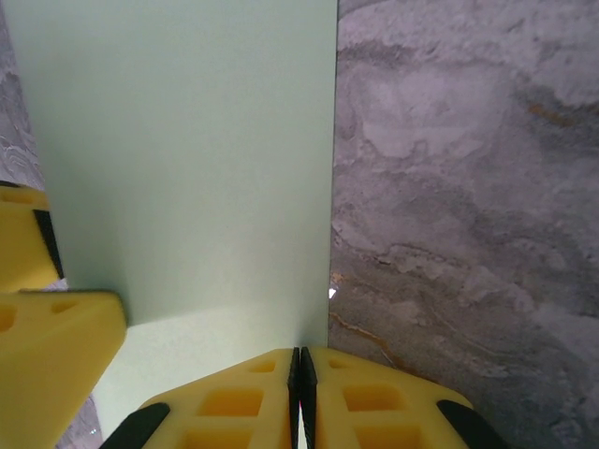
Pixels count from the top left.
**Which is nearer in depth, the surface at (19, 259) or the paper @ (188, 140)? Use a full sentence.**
Weighing the surface at (19, 259) against the paper @ (188, 140) for camera distance, the nearer is the paper @ (188, 140).

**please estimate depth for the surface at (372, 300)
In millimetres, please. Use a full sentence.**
The depth of the surface at (372, 300) is 78 millimetres.

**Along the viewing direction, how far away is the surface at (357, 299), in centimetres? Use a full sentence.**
Along the camera's viewing axis, the surface at (357, 299) is 8.0 centimetres out.

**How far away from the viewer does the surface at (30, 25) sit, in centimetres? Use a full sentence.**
The distance from the camera to the surface at (30, 25) is 9.0 centimetres.

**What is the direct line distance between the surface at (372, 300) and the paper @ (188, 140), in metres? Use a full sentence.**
The 3D distance between the surface at (372, 300) and the paper @ (188, 140) comes to 0.056 metres.

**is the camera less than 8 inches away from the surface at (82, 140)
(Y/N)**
Y

